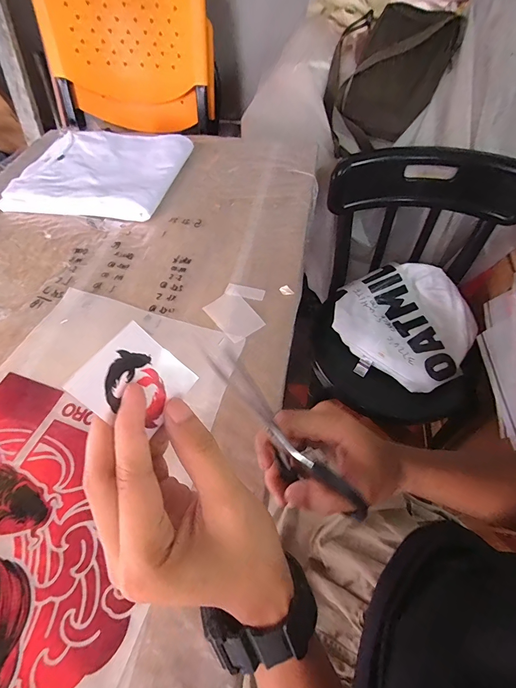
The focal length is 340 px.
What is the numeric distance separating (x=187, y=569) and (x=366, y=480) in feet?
0.48

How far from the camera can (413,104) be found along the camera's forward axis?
2.264 ft

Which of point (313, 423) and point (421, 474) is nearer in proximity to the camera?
point (313, 423)

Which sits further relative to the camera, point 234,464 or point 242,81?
point 242,81

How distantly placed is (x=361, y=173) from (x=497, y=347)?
434 mm

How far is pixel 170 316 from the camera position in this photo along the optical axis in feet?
1.37

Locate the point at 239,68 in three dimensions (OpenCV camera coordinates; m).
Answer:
(-0.061, -0.923, 1.130)

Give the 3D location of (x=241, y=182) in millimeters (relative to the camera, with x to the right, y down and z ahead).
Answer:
(-27, -272, 568)

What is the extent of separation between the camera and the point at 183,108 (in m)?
1.03

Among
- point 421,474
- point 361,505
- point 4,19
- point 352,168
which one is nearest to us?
point 361,505

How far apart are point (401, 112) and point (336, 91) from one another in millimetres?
160

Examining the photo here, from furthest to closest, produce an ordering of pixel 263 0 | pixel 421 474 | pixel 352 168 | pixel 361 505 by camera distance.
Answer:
pixel 263 0 > pixel 352 168 > pixel 421 474 > pixel 361 505

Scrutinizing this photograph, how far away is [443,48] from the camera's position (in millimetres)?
650

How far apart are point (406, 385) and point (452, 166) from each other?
1.464 feet

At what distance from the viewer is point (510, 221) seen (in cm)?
69.9

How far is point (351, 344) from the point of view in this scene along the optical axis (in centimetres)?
77.4

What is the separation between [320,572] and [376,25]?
1.05 meters

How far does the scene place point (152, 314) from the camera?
42.0 centimetres

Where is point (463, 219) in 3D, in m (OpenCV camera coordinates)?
(0.448, -0.272, 0.735)

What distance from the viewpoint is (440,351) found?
75.0cm

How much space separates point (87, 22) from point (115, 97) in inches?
6.75

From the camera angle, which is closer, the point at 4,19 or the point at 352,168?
the point at 352,168

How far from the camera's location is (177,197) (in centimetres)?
54.4
